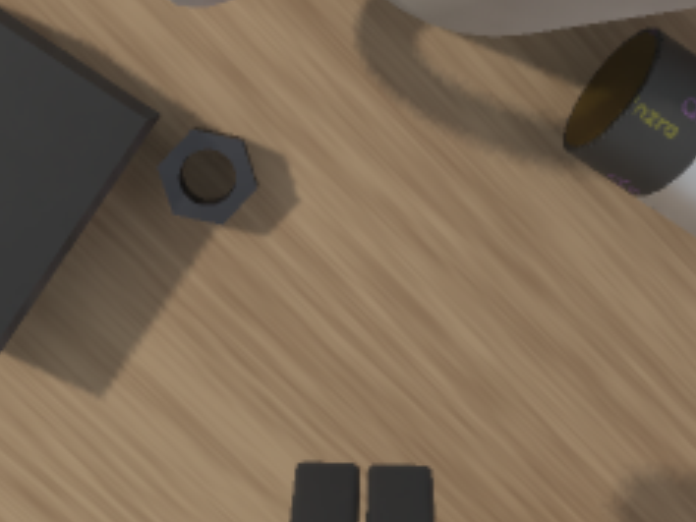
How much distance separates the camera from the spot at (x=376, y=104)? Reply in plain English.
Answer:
The spot at (x=376, y=104) is at a depth of 20.6 centimetres.
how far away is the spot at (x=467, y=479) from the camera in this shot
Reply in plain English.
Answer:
The depth at the spot at (x=467, y=479) is 22.7 centimetres.
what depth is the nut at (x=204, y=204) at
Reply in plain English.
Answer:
The estimated depth of the nut at (x=204, y=204) from the camera is 19.8 centimetres.
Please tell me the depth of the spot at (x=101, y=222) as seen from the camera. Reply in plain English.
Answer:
The estimated depth of the spot at (x=101, y=222) from the camera is 20.6 centimetres.
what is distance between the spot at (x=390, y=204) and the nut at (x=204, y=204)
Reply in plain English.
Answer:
From the spot at (x=390, y=204) to the nut at (x=204, y=204) it is 4.4 centimetres.
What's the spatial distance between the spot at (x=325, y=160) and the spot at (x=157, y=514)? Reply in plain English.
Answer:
Straight-line distance, the spot at (x=325, y=160) to the spot at (x=157, y=514): 9.3 centimetres.
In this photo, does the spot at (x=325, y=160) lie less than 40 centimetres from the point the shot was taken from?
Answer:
Yep
